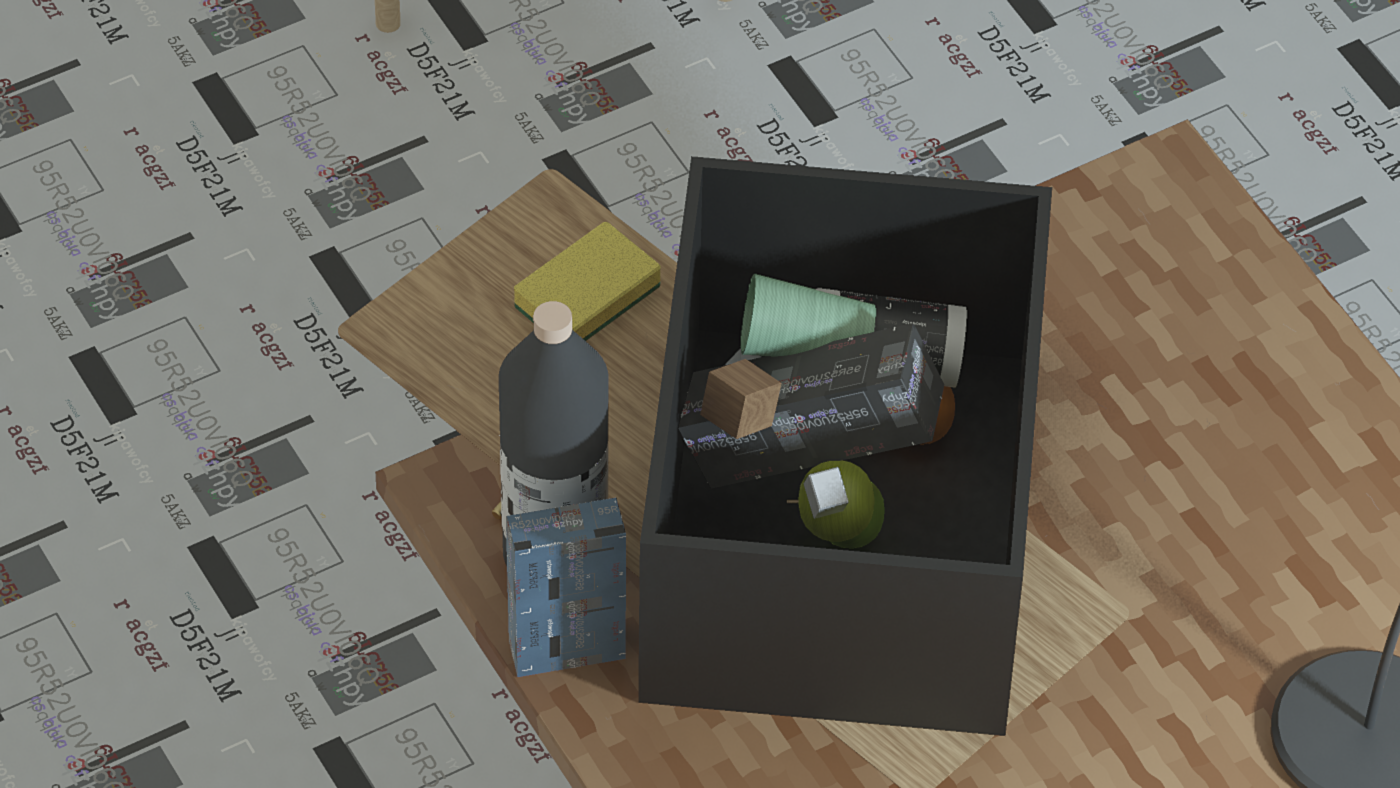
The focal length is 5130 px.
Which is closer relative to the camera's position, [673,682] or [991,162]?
[673,682]

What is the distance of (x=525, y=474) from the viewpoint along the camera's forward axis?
4133 millimetres

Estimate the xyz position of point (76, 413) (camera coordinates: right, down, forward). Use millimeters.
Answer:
(-654, 20, 5389)

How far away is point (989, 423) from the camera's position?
4.363 m

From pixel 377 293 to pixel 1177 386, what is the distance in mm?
1337

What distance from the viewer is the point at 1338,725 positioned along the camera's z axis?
4.160 meters

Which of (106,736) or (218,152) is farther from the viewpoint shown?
(218,152)

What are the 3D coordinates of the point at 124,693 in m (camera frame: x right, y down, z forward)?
(-0.580, 0.302, 5.172)

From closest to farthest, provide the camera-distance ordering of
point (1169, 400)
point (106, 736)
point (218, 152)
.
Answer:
point (1169, 400), point (106, 736), point (218, 152)

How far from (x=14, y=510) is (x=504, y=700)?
56.2cm

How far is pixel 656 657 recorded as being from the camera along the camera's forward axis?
413.1cm

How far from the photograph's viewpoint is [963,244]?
169.06 inches

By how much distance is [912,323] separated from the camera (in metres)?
4.183

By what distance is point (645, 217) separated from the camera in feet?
18.259

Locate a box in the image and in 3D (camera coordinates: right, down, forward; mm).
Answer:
(566, 586), at (-107, 154, 4113)

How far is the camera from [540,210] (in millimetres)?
4504

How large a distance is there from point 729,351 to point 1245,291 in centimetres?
45.5

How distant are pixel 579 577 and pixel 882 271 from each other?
41.9cm
